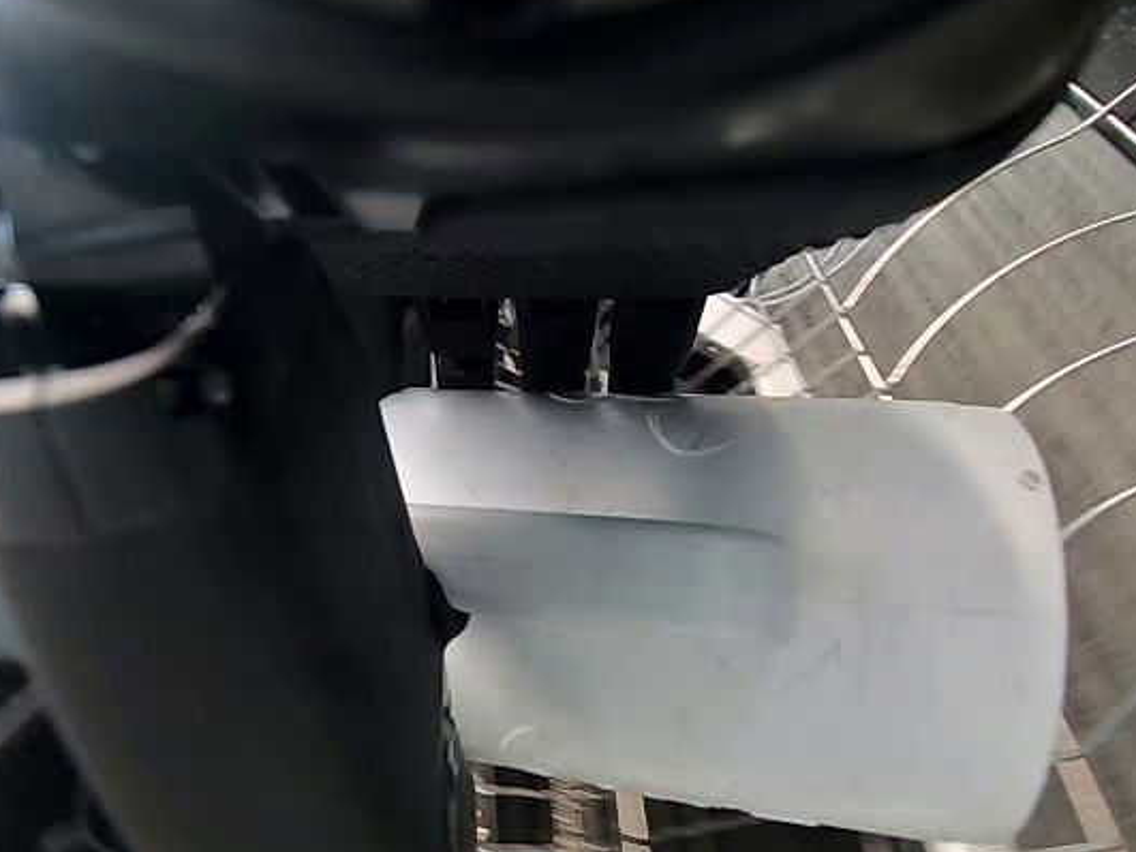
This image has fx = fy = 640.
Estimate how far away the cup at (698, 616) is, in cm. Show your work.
Actual size ≈ 8.1 cm
Edge pixels: (465, 611), (1066, 624)
Size in the image = √((1066 − 465)² + (624 − 611)²) = 601 px
Depth = focal length × actual size / size in the image = 640 × 8.1 / 601 = 8.6 cm
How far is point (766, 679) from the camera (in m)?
0.09
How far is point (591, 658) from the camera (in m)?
0.10
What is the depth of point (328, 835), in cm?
6.6
